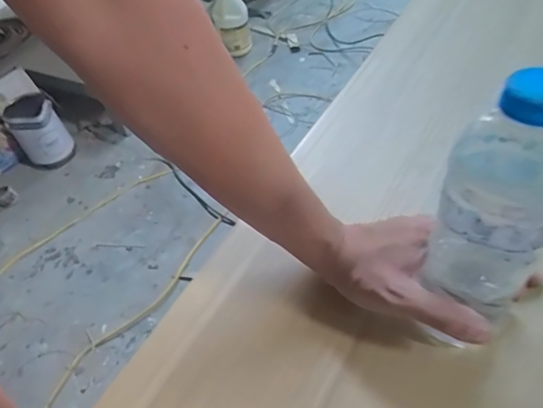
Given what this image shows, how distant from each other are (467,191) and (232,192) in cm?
16.4

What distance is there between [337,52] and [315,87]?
0.803 feet

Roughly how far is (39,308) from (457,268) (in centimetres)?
124.5

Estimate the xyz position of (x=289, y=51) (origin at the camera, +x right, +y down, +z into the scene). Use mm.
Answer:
(77, -684, 1976)

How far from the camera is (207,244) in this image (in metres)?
1.353

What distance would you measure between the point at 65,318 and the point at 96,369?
0.209 meters

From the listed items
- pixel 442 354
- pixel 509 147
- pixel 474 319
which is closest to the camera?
pixel 509 147

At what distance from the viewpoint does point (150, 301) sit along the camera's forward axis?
48.16 inches

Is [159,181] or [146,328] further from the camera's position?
[159,181]

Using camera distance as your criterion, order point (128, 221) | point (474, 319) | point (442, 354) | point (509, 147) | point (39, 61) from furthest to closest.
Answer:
point (39, 61)
point (128, 221)
point (442, 354)
point (474, 319)
point (509, 147)

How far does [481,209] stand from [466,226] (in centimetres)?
2.2

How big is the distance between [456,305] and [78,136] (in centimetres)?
171.7

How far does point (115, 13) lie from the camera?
0.840 feet

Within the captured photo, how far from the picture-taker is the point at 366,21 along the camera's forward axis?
7.029ft

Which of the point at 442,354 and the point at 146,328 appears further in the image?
the point at 146,328

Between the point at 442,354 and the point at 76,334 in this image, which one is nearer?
the point at 442,354

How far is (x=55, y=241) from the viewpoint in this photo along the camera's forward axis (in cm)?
138.7

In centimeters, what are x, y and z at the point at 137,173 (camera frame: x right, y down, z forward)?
(-49.2, -11.0, 160.4)

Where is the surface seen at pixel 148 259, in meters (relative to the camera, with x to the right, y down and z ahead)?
(-0.369, 0.167, 1.308)

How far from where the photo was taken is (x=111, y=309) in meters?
1.211

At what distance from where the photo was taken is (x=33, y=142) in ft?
4.884

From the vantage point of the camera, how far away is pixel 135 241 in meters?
1.357

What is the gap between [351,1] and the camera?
2154 mm
